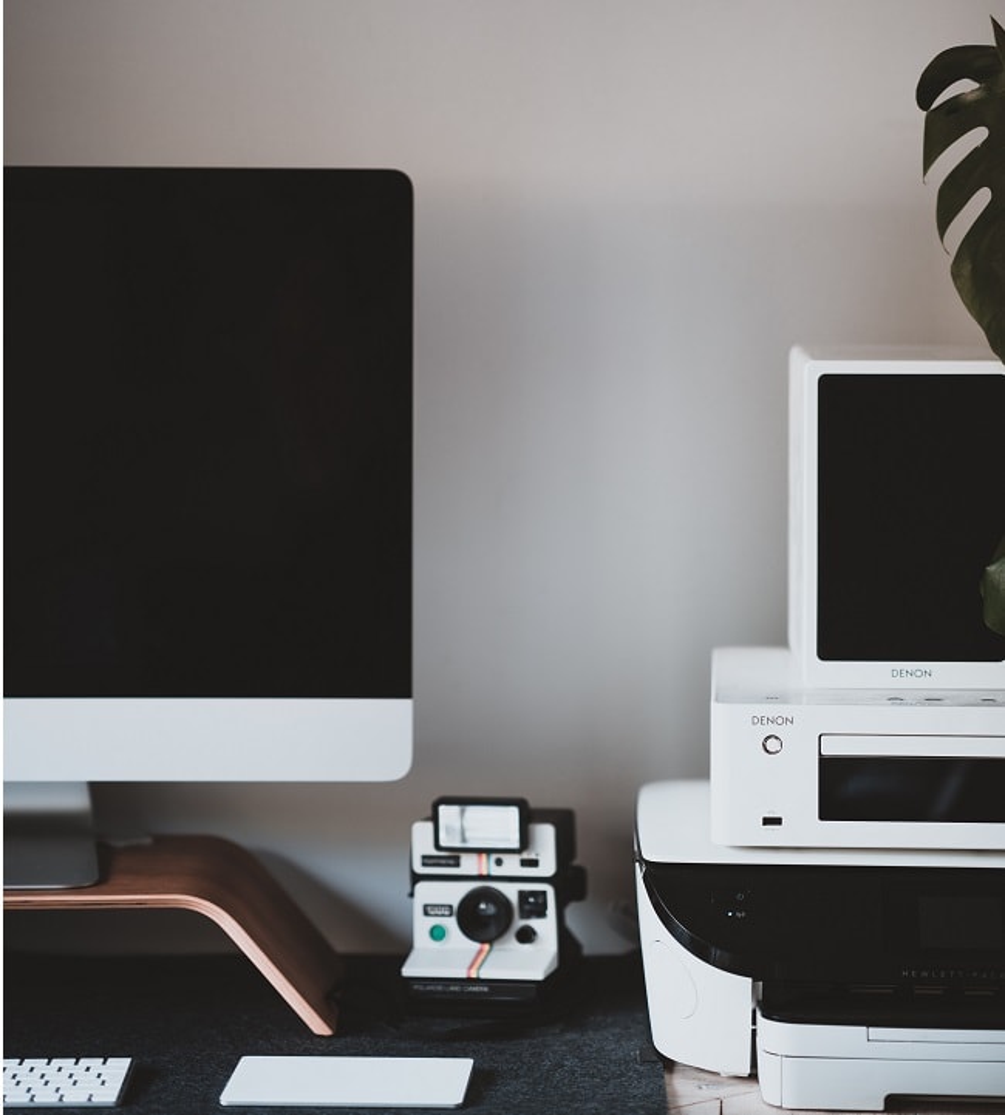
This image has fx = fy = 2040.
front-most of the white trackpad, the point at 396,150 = the white trackpad
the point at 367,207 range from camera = 1.39m
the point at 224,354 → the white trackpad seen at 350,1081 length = 0.49m
